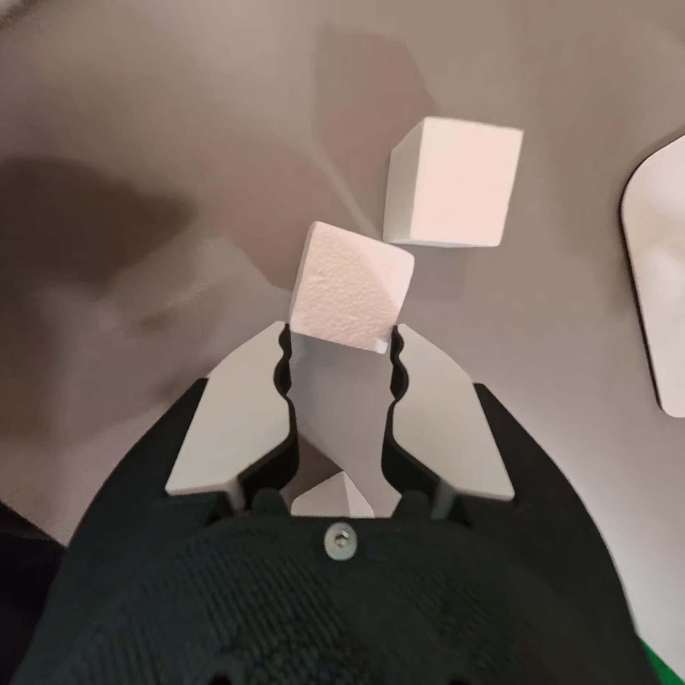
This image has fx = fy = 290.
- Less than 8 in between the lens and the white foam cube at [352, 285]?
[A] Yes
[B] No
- [A] Yes
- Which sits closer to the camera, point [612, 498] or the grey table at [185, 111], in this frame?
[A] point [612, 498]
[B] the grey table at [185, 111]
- [B] the grey table at [185, 111]
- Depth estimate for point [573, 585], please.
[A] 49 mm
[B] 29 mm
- [A] 49 mm
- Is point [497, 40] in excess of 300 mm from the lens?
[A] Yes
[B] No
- [B] No
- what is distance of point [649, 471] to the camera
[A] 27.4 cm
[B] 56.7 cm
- [A] 27.4 cm
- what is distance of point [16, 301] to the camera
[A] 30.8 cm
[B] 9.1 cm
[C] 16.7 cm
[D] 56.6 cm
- [C] 16.7 cm
